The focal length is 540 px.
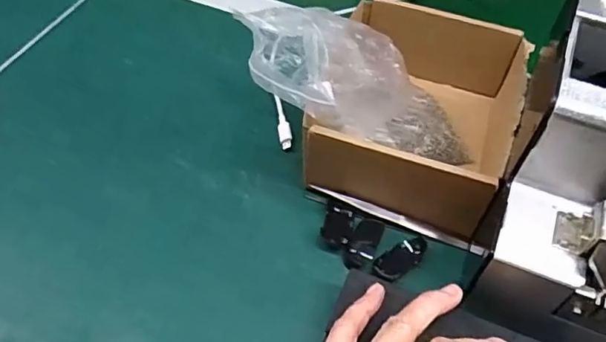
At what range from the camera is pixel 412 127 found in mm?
427

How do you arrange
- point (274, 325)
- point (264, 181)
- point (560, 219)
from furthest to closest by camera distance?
1. point (264, 181)
2. point (274, 325)
3. point (560, 219)

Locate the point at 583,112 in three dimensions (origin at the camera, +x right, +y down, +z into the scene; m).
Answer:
(0.143, -0.030, 0.275)

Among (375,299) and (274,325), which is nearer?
(375,299)

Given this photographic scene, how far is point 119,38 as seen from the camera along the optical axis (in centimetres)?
53.0

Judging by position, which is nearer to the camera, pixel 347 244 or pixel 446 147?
pixel 347 244

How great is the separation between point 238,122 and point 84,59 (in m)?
0.163

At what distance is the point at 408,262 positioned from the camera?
1.225 feet

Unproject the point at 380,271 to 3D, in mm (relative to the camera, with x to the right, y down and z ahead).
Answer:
(53, 69, 368)

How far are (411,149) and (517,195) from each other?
115 millimetres

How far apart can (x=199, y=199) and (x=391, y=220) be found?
0.144m

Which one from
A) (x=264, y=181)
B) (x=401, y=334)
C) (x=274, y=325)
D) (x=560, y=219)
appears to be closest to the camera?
(x=401, y=334)

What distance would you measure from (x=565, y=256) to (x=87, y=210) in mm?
312

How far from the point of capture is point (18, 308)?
34.4 cm

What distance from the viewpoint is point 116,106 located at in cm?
46.0

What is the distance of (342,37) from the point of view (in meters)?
0.386

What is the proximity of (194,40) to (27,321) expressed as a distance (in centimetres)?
30.6

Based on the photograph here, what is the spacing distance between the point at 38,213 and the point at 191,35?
0.248 metres

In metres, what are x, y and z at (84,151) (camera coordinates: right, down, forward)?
(-0.169, -0.015, 0.416)

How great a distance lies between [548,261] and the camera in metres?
0.296

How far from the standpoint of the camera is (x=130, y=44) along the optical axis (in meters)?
0.526

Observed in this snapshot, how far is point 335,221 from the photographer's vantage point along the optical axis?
394mm
